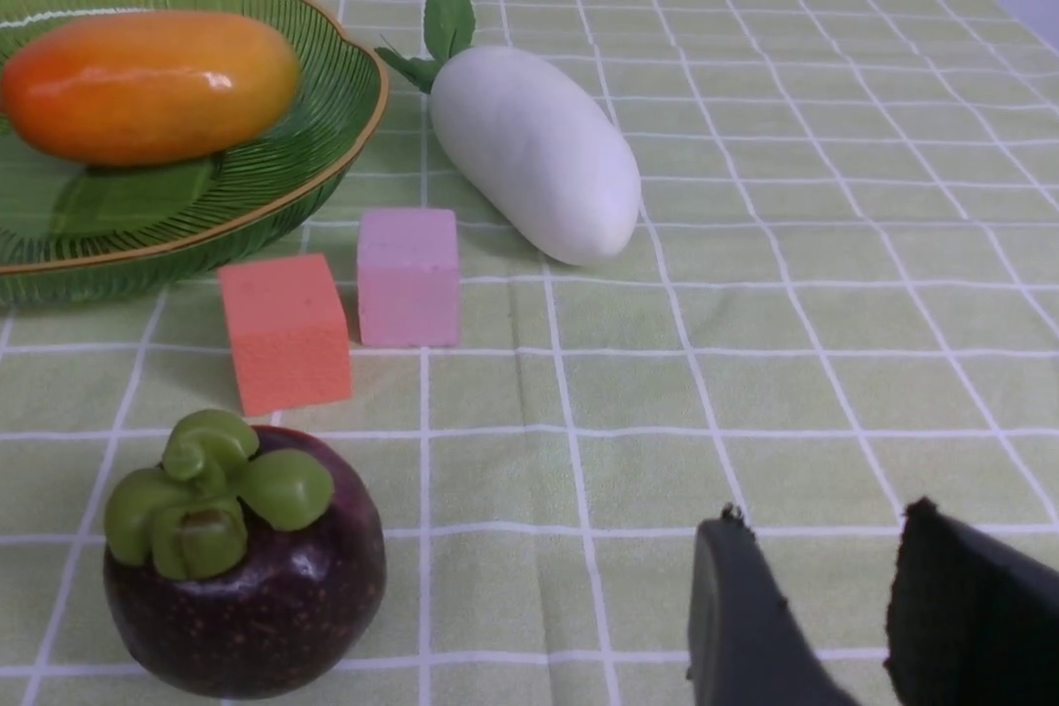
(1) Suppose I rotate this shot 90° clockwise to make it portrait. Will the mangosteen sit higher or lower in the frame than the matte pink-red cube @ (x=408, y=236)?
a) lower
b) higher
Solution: b)
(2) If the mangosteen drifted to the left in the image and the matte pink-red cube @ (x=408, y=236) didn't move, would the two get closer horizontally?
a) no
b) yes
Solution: a)
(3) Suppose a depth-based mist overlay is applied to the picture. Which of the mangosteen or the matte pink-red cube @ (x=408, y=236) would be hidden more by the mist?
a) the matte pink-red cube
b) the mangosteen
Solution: a)
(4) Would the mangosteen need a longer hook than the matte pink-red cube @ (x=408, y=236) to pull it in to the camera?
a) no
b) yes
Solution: a)
